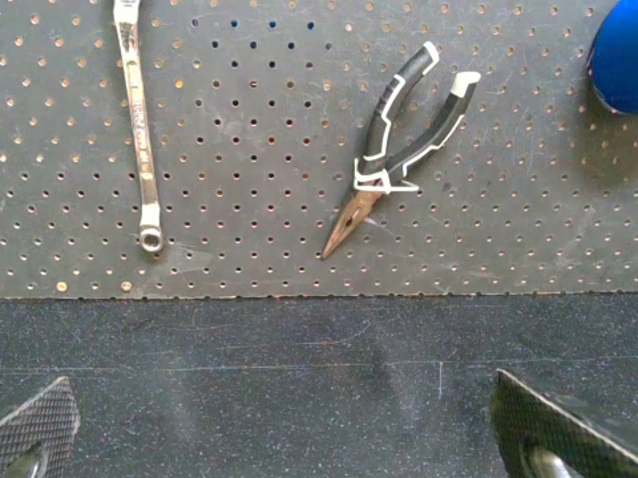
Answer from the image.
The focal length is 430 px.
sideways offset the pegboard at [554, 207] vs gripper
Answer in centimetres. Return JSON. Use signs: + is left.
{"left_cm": -21.1}

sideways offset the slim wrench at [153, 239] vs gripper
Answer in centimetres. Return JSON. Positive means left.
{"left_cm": 10.8}

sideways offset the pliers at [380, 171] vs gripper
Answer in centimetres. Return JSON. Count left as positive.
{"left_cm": -6.3}

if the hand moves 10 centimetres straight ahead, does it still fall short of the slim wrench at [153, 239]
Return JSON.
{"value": true}

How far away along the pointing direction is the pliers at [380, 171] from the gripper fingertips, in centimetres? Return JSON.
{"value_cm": 23.6}

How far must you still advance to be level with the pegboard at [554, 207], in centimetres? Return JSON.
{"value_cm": 26.5}

